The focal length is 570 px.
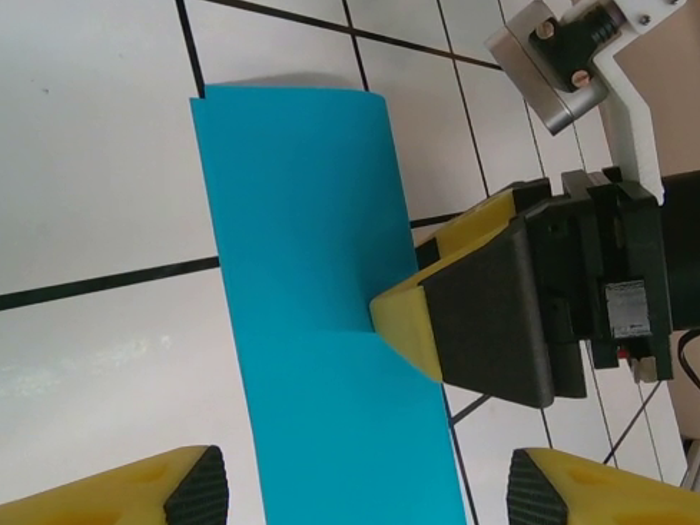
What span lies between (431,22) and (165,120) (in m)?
0.21

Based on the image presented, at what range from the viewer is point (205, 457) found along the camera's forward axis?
0.09 m

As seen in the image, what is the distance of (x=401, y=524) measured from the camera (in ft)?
0.76

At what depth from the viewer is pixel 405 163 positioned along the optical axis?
0.29 m

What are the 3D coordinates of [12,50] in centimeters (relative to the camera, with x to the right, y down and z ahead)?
(-9.4, -5.9, 15.8)

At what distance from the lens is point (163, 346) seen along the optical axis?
0.17 m

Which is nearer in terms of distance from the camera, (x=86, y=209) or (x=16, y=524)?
(x=16, y=524)

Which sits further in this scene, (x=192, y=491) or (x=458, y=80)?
(x=458, y=80)

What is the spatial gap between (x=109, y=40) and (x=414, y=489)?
206 mm

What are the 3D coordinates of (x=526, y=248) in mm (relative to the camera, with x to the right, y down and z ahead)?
(54, -4, 172)

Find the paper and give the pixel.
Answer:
(312, 351)

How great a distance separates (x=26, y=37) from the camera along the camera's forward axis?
0.16 meters

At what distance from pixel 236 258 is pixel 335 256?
4.5cm

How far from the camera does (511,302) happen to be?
0.17m

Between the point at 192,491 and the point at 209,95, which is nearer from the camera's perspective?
the point at 192,491

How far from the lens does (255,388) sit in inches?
7.75

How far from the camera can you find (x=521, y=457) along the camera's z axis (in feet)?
0.28
